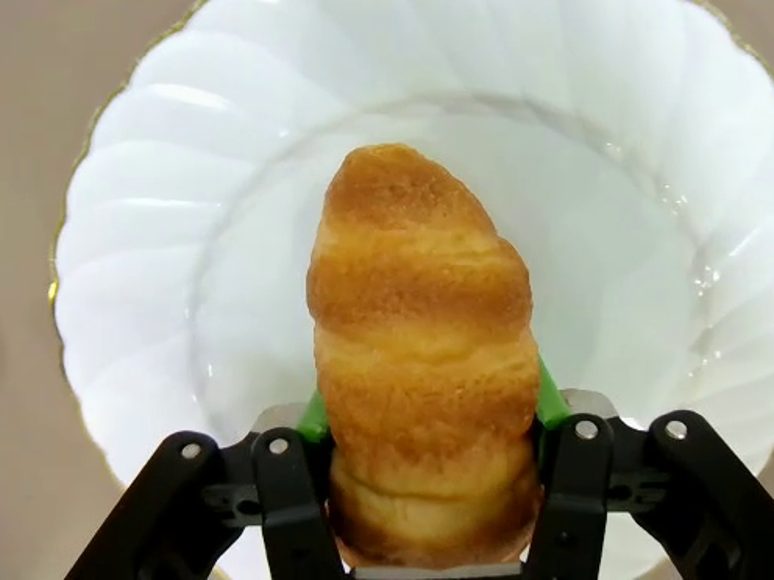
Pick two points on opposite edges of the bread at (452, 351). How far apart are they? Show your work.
Real span ≈ 4.4 cm
Edges: (315, 368), (535, 341)
Span in the image = sqrt((535 - 315)^2 + (368 - 341)^2) = 222 px
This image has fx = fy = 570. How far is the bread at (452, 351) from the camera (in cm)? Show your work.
Distance = focal length * real span / span in the image = 570 * 4.4 / 222 = 11.3 cm
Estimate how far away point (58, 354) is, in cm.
16.0
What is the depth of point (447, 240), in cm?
10.7
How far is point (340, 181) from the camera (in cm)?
11.6
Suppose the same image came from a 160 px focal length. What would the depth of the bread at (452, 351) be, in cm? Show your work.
Distance = focal length * real span / span in the image = 160 * 4.4 / 222 = 3.2 cm
